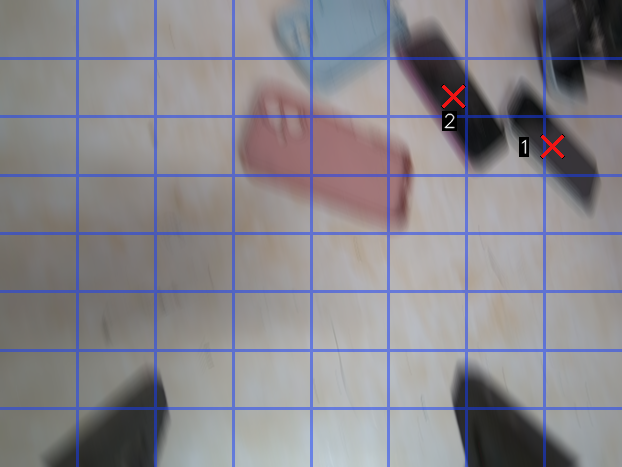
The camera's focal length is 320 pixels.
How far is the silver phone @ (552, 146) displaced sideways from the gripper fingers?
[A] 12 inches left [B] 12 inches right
B
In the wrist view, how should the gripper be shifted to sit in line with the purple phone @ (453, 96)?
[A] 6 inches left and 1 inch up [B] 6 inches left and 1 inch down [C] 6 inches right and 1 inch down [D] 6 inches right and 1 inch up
D
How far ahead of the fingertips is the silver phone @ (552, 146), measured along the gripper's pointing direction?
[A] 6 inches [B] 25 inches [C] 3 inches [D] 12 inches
D
